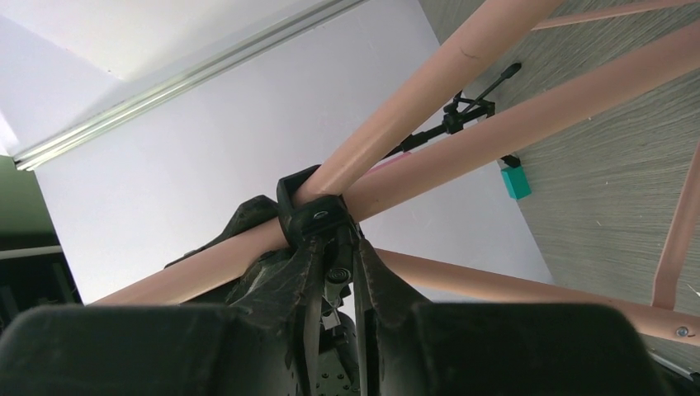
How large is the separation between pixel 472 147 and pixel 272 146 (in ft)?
2.16

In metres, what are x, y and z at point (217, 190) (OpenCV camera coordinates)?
(-0.278, -0.025, 0.773)

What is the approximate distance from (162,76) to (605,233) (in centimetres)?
83.3

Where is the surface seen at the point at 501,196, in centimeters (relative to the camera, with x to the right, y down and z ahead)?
(31.9, -1.2, 72.9)

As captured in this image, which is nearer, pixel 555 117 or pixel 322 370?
pixel 555 117

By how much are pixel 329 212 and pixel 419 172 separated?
4.3cm

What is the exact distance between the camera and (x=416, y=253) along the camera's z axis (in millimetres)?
738

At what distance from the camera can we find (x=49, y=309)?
0.04 meters

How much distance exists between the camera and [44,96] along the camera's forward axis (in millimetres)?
681

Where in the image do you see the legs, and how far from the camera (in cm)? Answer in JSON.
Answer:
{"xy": [512, 124], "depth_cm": 15.0}

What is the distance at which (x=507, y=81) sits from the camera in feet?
1.58

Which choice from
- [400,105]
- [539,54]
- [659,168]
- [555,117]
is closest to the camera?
[400,105]

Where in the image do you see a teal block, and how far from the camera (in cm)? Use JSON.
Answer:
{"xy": [515, 182], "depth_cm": 56.4}

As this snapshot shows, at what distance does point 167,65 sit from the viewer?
2.427 feet

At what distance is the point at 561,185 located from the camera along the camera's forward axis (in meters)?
0.47

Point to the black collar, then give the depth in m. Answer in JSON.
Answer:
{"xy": [316, 214], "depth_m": 0.140}

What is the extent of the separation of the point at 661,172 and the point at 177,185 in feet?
2.62

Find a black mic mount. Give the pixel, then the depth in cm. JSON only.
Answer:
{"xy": [462, 115], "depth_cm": 53.5}

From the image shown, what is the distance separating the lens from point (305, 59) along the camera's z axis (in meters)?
0.77

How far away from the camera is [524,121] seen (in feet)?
0.49

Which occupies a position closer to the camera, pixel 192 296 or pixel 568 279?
pixel 192 296
